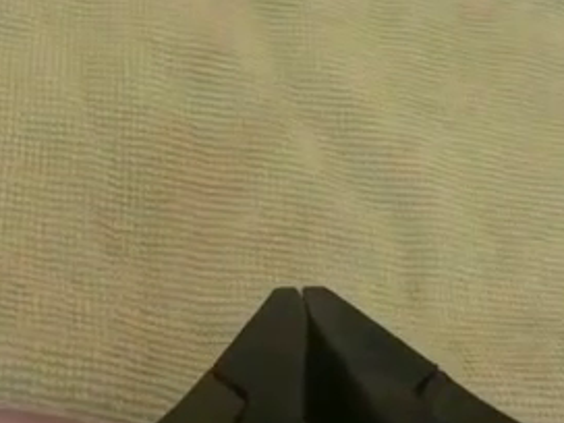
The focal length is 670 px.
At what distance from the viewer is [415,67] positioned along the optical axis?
0.661 ft

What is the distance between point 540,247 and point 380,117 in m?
0.06

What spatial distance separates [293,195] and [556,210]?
0.259 feet

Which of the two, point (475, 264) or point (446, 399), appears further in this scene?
point (475, 264)

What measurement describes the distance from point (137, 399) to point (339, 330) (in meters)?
0.07

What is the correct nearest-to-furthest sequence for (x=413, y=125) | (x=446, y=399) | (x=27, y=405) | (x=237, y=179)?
(x=446, y=399) → (x=27, y=405) → (x=237, y=179) → (x=413, y=125)

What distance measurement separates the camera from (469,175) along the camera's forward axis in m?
0.19

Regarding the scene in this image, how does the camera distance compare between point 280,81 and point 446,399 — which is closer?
point 446,399

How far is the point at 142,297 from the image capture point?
0.15 metres

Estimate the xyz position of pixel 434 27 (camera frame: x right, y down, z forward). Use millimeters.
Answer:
(46, -56, 209)

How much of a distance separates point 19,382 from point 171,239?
46 mm

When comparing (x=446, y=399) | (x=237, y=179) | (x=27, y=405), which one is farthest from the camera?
(x=237, y=179)

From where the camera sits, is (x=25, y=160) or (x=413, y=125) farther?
(x=413, y=125)

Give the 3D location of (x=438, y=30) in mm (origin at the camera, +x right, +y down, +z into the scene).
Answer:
(48, -56, 210)

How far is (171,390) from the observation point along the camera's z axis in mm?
148

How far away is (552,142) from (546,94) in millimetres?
17

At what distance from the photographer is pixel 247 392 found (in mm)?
69

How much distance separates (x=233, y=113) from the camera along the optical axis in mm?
177

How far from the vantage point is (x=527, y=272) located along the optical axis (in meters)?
0.19

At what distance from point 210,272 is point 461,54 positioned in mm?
106

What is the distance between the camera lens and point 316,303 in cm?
9.9

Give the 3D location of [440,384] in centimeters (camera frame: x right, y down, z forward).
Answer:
(1.7, 1.8, 7.4)

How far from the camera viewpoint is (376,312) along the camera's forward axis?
0.17 m
